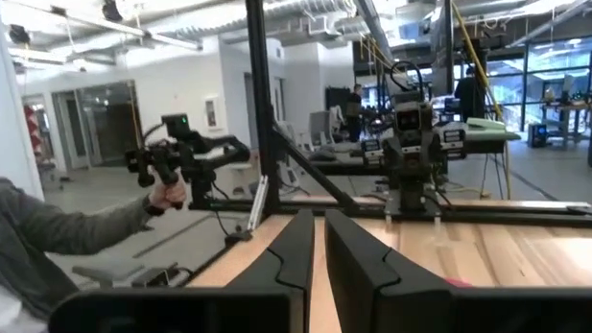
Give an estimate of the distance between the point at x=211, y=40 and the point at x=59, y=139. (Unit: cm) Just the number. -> 295.3
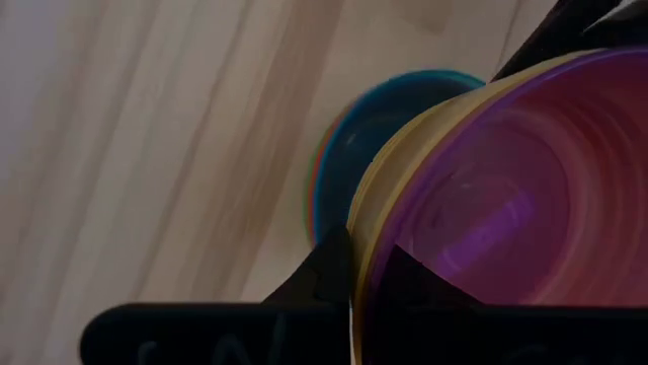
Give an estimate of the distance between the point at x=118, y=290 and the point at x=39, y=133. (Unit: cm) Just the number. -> 8.0
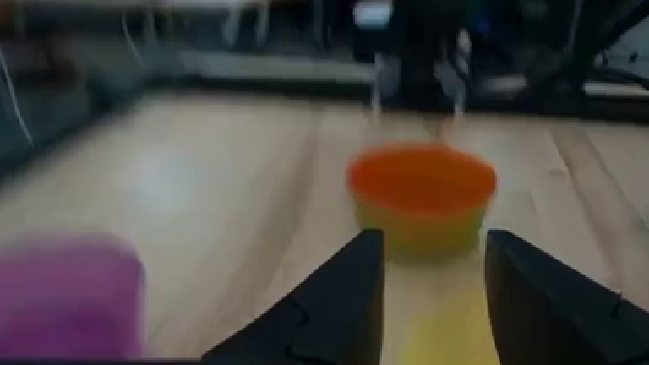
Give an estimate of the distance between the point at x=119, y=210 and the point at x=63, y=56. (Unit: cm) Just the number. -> 351.7
